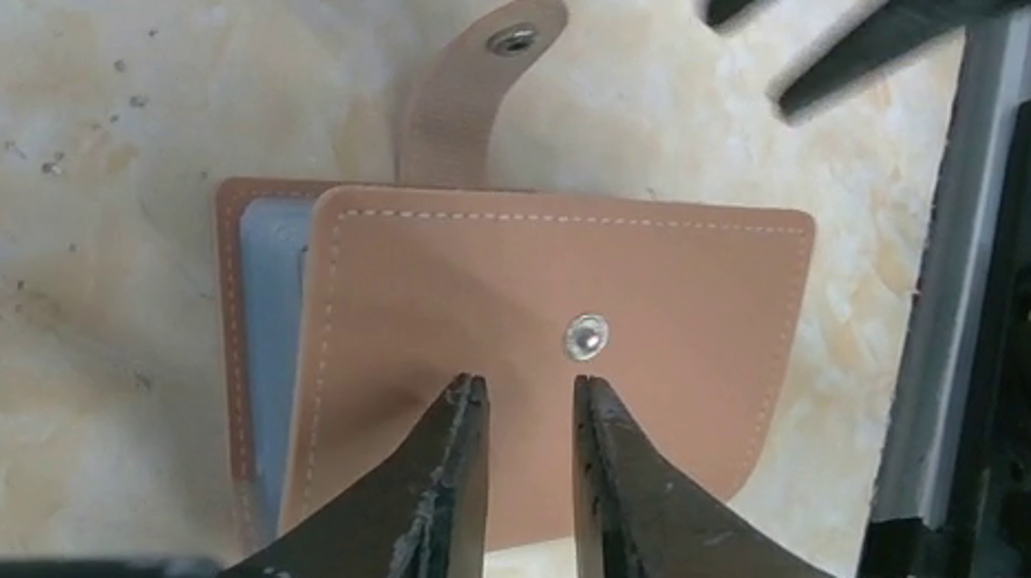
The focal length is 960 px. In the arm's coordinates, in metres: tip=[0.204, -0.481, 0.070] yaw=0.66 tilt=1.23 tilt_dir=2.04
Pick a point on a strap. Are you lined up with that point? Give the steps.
Strap: at (444, 133)
Spot straight below the gripper: (395, 446)
Offset right in the picture ≈ 0.007 m
Offset up in the picture ≈ 0.071 m
Picture right, in the arm's axes = (cos(yaw), sin(yaw)) = (cos(0.66), sin(0.66)) = (0.790, 0.613)
Picture up, in the arm's axes = (-sin(yaw), cos(yaw)) = (-0.613, 0.790)
Move = offset right · picture right + offset up · picture up = 0.007 · (0.790, 0.613) + 0.071 · (-0.613, 0.790) = (-0.038, 0.060) m
Target = tip + move = (0.204, -0.481) + (-0.038, 0.060) = (0.166, -0.421) m
Distance to move = √((-0.038)² + 0.060²) = 0.071 m
Lined up (within 0.02 m)? 0.071 ≥ 0.02, so no
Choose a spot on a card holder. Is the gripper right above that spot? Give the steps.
Card holder: at (398, 287)
Spot straight below the gripper: (395, 446)
Offset right in the picture ≈ -0.020 m
Offset up in the picture ≈ 0.017 m
Picture right, in the arm's axes = (cos(yaw), sin(yaw)) = (cos(0.66), sin(0.66)) = (0.790, 0.613)
Picture up, in the arm's axes = (-sin(yaw), cos(yaw)) = (-0.613, 0.790)
Move = offset right · picture right + offset up · picture up = -0.020 · (0.790, 0.613) + 0.017 · (-0.613, 0.790) = (-0.026, 0.001) m
Target = tip + move = (0.204, -0.481) + (-0.026, 0.001) = (0.178, -0.480) m
Distance to move = √((-0.026)² + 0.001²) = 0.026 m
Lined up (within 0.02 m)? 0.026 ≥ 0.02, so no
